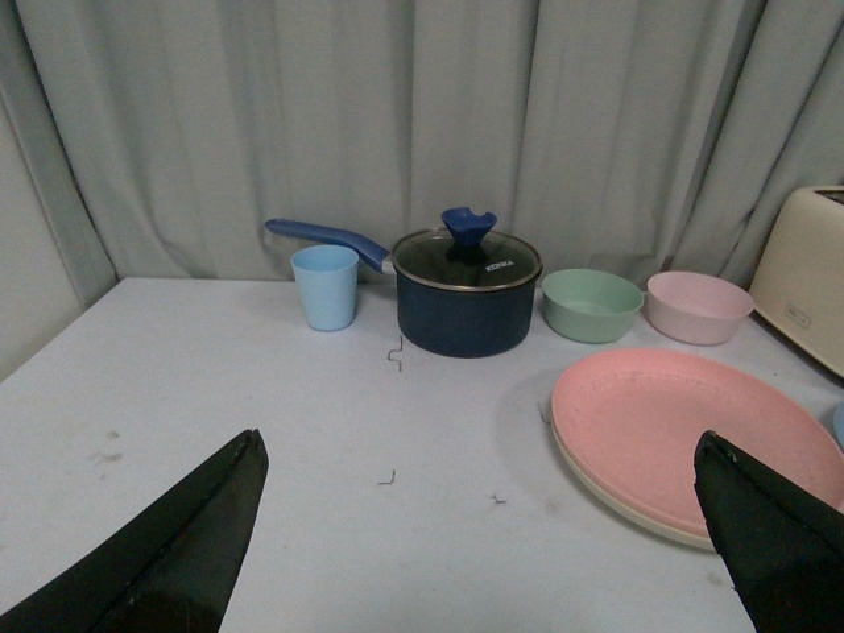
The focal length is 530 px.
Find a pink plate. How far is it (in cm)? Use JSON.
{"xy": [634, 409], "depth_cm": 49.8}
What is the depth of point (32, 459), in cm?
44.5
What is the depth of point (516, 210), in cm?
64.9
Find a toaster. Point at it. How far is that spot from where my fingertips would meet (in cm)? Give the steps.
Where the fingertips would meet: at (468, 435), depth ≈ 10.2 cm
Toaster: at (798, 280), depth ≈ 59.6 cm
Forward = object depth - fingertip depth = 59.6 - 10.2 = 49.4 cm
Right of the fingertips ≈ 42.2 cm
Down from the fingertips ≈ -7.2 cm
Distance = √(forward² + right² + down²) = √(49.4² + 42.2² + (-7.2)²) = 65.4 cm
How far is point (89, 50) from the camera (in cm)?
54.4
